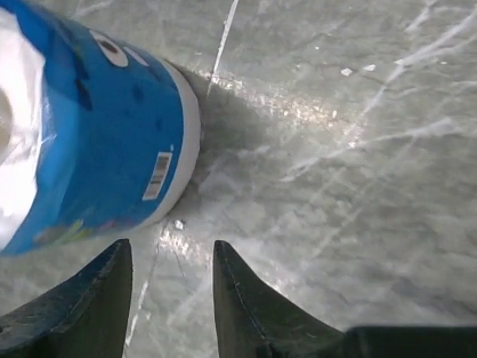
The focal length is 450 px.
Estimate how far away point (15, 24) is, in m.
0.162
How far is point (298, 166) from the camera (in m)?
0.230
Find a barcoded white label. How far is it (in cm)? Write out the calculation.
Position in the image: (163, 159)
Opposite edges: (150, 199), (167, 152)
Apparent span = √((167 − 150)² + (199 − 152)²) = 50 px
Real span ≈ 2.5 cm
Distance = focal length × real span / apparent span = 450 × 2.5 / 50 = 22.5 cm
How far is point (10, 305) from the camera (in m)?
0.334
